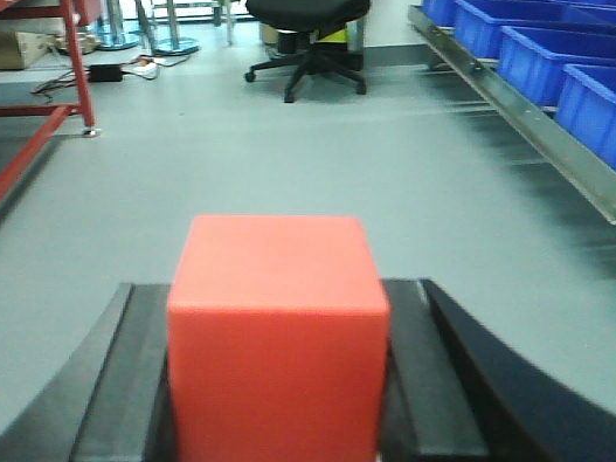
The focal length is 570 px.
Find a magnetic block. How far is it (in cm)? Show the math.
Location: (281, 310)
Edges: (168, 339), (387, 339)
Span in the image = 387 - 168 = 219 px
Real span ~ 3.2 cm
Depth = focal length * real span / span in the image = 570 * 3.2 / 219 = 8.3 cm
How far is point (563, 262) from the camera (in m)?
1.636
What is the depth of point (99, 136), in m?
2.573
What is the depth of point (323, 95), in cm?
285.8
